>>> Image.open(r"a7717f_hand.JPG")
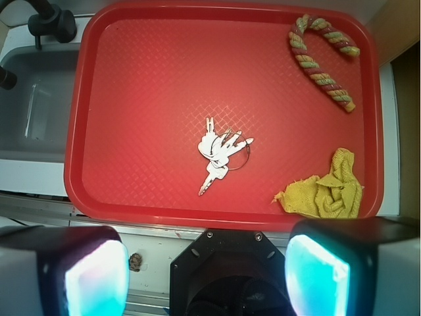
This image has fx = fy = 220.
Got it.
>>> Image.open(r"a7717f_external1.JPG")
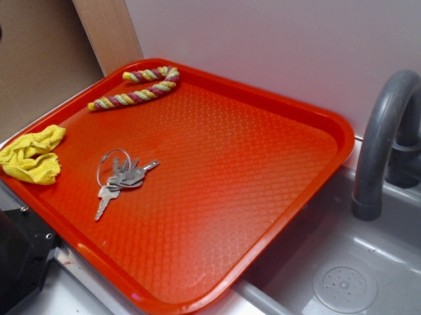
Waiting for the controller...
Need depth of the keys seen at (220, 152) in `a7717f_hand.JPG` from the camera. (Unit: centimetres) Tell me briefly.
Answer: The estimated depth of the keys seen at (220, 152) in `a7717f_hand.JPG` from the camera is 28.7 centimeters.
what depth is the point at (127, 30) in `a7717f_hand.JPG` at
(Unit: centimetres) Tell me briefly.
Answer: The point at (127, 30) in `a7717f_hand.JPG` appears at a camera distance of 31.3 centimeters.
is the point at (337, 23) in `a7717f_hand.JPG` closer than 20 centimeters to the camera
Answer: Nope
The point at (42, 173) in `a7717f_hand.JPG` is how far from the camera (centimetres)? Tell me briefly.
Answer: Looking through the camera, the point at (42, 173) in `a7717f_hand.JPG` is about 30.4 centimeters away.
